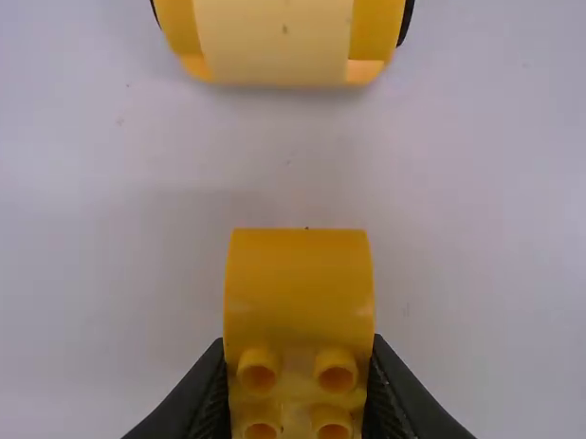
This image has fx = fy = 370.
camera depth of the spot at pixel (550, 177): 0.111 metres
more distant: the spot at pixel (404, 78) or the spot at pixel (201, 37): the spot at pixel (404, 78)
closest to lens, the spot at pixel (402, 9) or the spot at pixel (45, 329): the spot at pixel (402, 9)
distance camera to the spot at pixel (72, 319): 0.132 metres
camera depth of the spot at pixel (145, 65): 0.113 metres
Euclidean the spot at pixel (145, 65)–the spot at pixel (402, 9): 0.076 metres
straight-line distance the spot at pixel (72, 319) to the spot at pixel (550, 177): 0.166 metres
